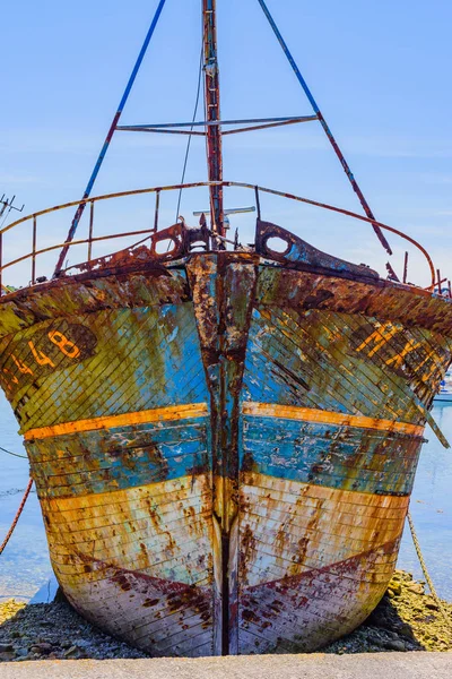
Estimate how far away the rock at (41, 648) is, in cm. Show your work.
Edge pixels: (31, 648), (52, 648)
True size ≈ 17.1 cm
Size in the image = 52 − 31 = 21 px
Focal length ≈ 690 px
Distance from the camera = focal length × true size ÷ size in the image = 690 × 17.1 ÷ 21 = 561.9 cm
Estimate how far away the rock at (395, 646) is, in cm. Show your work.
Edge pixels: (383, 645), (406, 646)
True size ≈ 20.1 cm
Size in the image = √((406 − 383)² + (646 − 645)²) = 23 px
Distance from the camera = focal length × true size ÷ size in the image = 690 × 20.1 ÷ 23 = 603.0 cm
